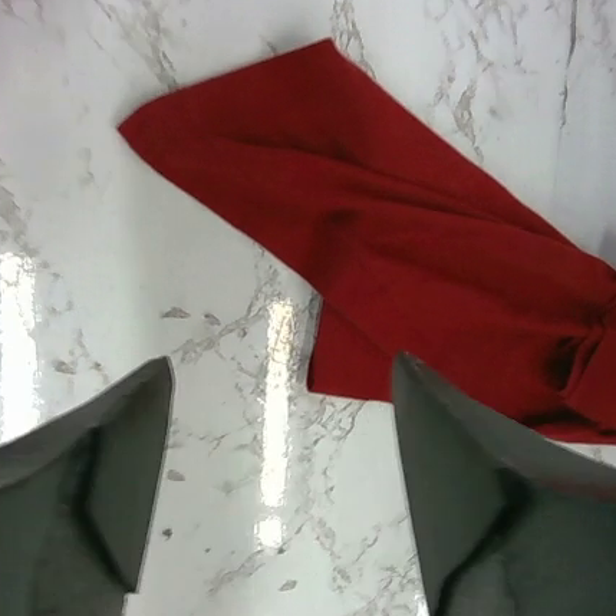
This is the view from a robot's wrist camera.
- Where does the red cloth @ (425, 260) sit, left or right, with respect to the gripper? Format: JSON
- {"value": "right"}
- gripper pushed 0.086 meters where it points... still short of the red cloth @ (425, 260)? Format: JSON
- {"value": true}
